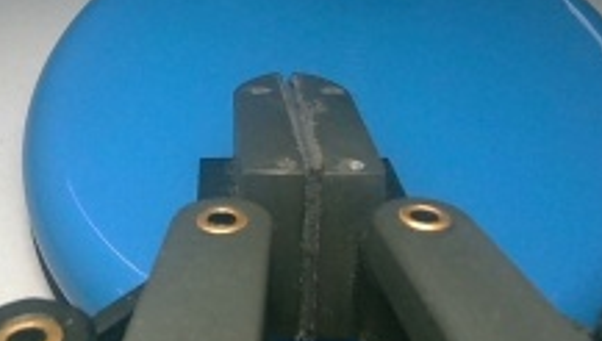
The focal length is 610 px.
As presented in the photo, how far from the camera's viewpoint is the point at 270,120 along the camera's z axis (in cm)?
9.1

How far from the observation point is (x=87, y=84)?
0.126m

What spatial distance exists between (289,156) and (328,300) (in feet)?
0.064

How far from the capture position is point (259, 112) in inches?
3.67

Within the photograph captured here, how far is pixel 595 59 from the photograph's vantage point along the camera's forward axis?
13.4cm

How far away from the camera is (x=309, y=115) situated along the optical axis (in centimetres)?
9.3

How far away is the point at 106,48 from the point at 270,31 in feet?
0.122

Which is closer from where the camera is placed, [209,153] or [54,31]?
[209,153]

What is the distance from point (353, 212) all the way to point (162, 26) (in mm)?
79

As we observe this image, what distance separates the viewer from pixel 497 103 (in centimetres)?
12.7

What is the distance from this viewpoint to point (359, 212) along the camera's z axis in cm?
7.9

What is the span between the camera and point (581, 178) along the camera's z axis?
11.8cm

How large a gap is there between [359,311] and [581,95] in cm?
7.8

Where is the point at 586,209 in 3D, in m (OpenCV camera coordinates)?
(0.052, 0.007, 0.115)

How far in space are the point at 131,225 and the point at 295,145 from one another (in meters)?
0.042

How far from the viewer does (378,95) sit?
127 mm

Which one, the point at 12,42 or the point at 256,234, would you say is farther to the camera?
the point at 12,42

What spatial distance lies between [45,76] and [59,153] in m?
0.023

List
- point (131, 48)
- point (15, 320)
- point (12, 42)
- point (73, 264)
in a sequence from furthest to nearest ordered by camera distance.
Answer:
1. point (12, 42)
2. point (131, 48)
3. point (73, 264)
4. point (15, 320)

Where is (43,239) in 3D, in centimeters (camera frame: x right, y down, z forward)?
(-4.9, 1.3, 11.2)

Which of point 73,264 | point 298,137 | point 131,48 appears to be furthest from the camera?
point 131,48

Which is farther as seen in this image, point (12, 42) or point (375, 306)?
point (12, 42)

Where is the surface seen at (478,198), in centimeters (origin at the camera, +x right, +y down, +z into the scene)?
(3.2, 0.5, 11.5)
